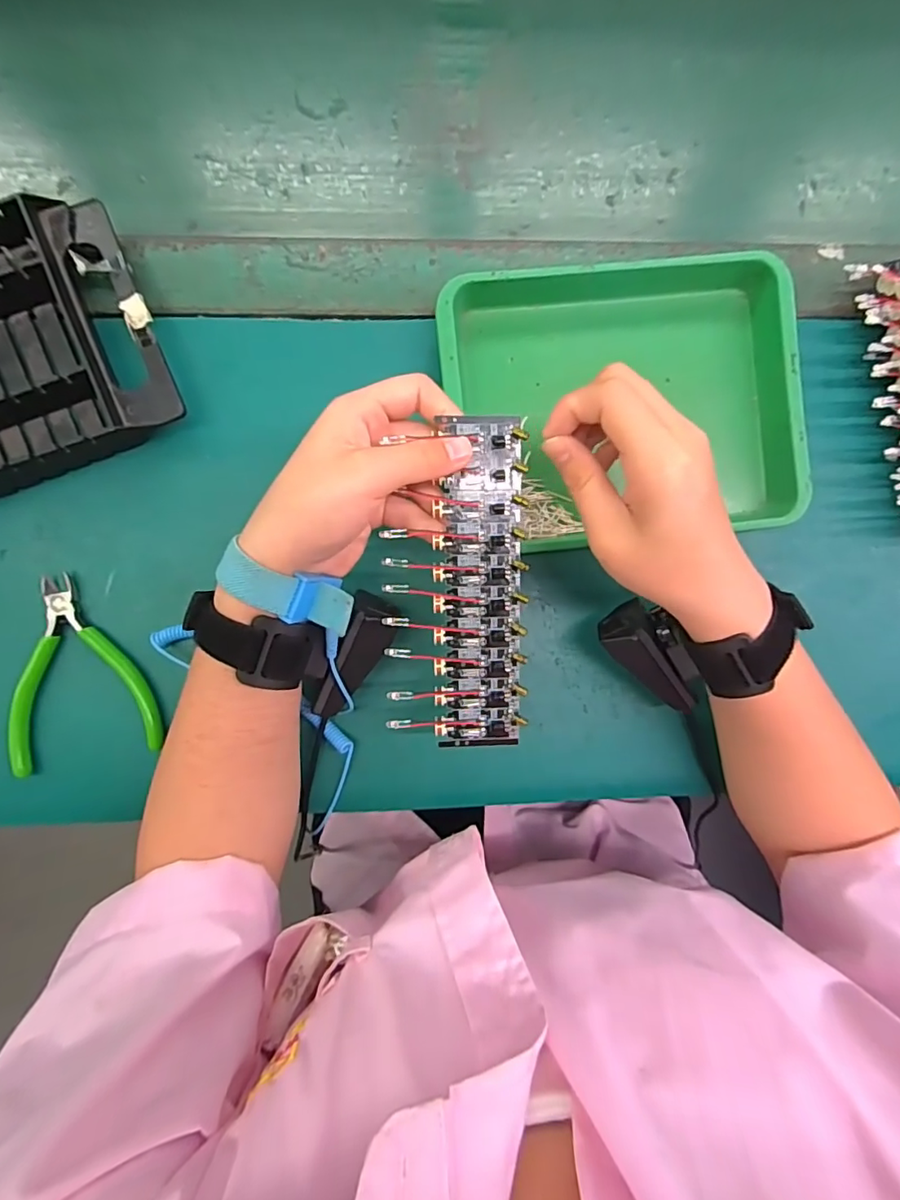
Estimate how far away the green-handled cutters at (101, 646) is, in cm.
31.7
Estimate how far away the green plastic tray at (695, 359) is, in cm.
32.8
